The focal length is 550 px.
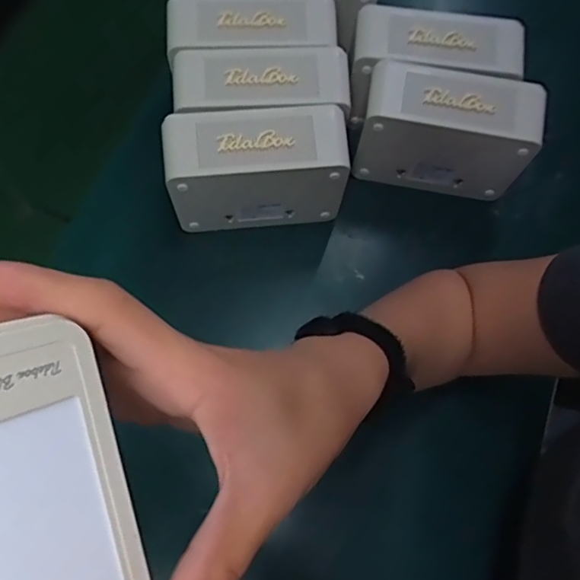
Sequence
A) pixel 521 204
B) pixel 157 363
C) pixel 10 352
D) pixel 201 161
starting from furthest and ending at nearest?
pixel 521 204, pixel 201 161, pixel 157 363, pixel 10 352

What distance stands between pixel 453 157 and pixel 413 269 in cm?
11.7

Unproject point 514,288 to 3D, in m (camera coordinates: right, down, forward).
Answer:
(0.144, -0.001, 0.355)

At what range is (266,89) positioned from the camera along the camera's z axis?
42.0 centimetres

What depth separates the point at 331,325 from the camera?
278 mm

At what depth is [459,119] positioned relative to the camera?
1.363 ft

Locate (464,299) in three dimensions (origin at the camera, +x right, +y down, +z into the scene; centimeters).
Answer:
(11.5, 0.6, 36.6)

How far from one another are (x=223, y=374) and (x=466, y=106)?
1.082 feet

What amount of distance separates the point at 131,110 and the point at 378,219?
25.3 centimetres

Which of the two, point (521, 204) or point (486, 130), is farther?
point (521, 204)

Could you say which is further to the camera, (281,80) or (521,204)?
(521,204)

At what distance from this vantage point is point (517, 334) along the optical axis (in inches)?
13.86

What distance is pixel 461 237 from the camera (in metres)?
0.52

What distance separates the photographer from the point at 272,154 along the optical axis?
403 millimetres

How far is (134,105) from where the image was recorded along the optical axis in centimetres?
51.4

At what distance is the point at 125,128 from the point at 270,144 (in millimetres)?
200

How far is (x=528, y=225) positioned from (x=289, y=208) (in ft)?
0.73

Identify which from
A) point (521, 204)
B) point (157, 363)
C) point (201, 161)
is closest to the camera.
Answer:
point (157, 363)

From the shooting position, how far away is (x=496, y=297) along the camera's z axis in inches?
14.10

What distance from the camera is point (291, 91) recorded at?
41.9 centimetres

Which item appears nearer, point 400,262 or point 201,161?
point 201,161

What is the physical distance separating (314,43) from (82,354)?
36.4 centimetres

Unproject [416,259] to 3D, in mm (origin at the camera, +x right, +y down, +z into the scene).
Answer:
(120, -29, 523)
